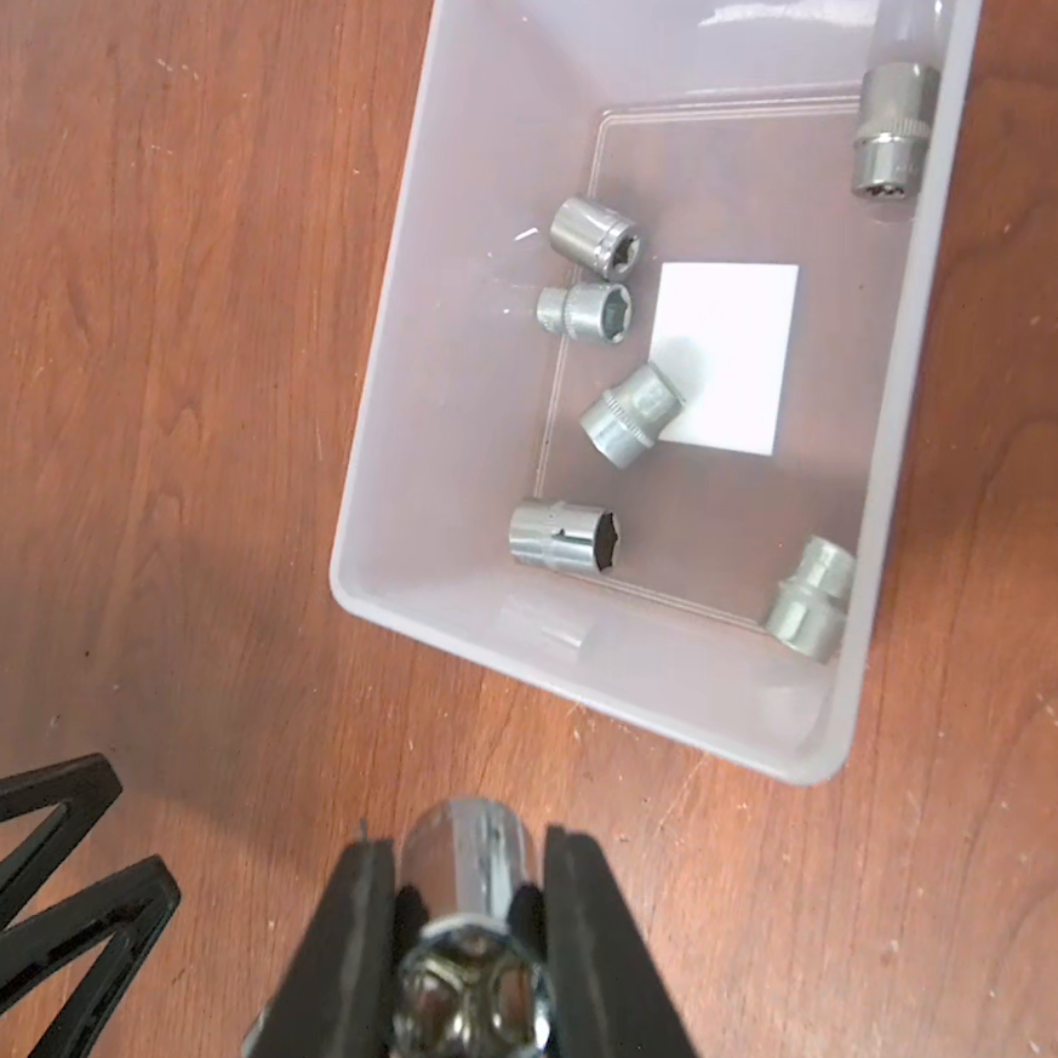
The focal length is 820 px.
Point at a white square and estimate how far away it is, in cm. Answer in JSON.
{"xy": [726, 306], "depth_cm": 21.4}
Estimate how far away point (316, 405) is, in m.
0.301
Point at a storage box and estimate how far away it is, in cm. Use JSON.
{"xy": [653, 49], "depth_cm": 20.7}
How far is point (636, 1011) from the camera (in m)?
0.061
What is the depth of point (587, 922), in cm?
7.0
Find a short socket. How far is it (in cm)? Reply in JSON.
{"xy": [638, 406], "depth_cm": 21.2}
